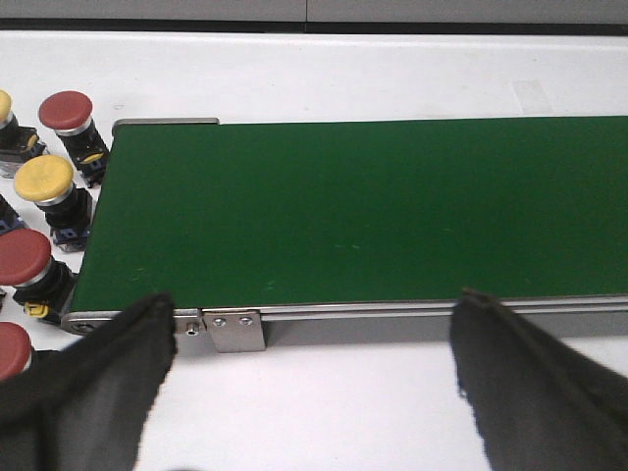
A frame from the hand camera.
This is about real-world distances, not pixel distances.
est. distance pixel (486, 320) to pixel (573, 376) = 0.025 meters
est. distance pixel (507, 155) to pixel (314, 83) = 0.215 meters
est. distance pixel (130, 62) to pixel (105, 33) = 0.059 meters
